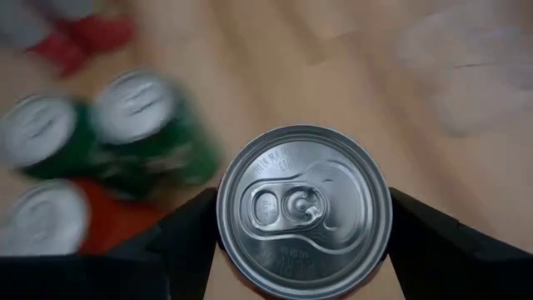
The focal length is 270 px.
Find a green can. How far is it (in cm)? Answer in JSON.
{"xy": [52, 149], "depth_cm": 17.6}
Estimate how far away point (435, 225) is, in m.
0.071
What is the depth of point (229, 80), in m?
0.330
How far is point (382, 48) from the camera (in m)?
0.330
